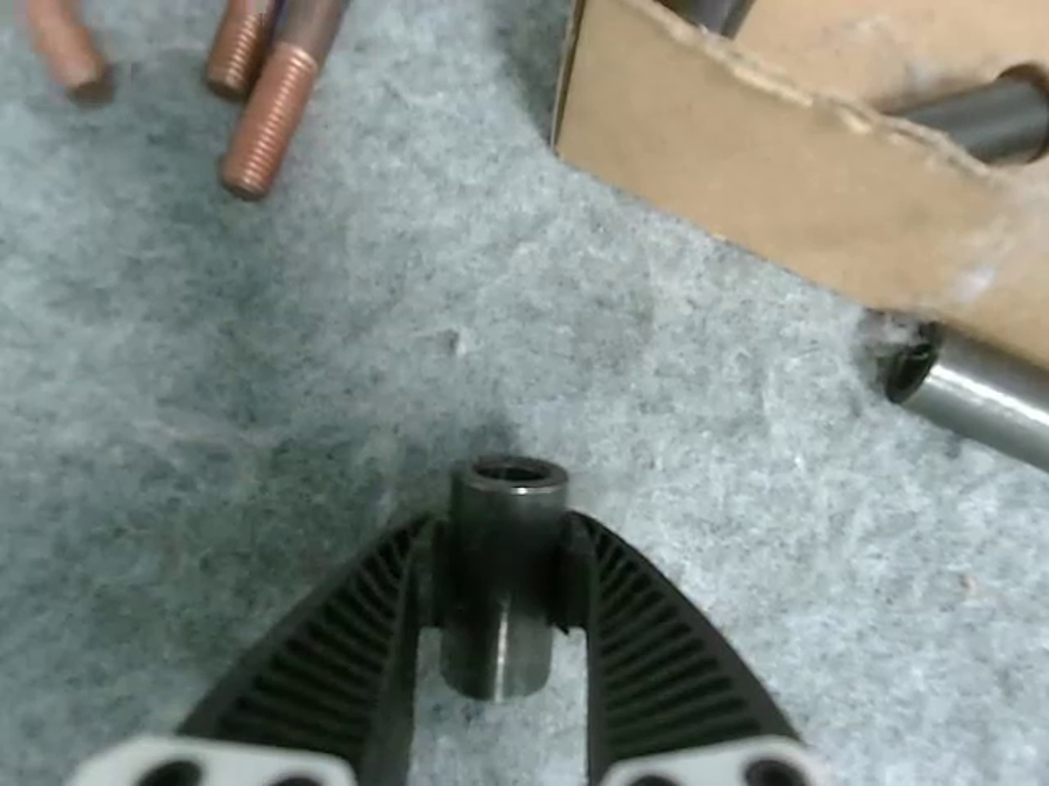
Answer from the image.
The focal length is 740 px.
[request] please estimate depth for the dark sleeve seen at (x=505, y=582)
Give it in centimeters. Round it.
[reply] 11
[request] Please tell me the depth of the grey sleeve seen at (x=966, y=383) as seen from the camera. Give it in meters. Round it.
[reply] 0.14
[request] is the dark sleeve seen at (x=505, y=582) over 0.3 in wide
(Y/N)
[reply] Y
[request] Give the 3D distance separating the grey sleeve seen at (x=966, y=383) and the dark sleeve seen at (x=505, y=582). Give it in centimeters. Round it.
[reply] 10
